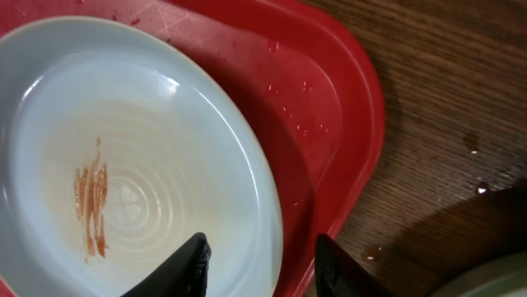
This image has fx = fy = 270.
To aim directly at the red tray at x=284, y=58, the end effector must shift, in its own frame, up.
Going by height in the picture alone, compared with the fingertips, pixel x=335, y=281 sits lower.
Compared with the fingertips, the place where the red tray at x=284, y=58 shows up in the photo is higher.
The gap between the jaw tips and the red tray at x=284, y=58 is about 76 mm.
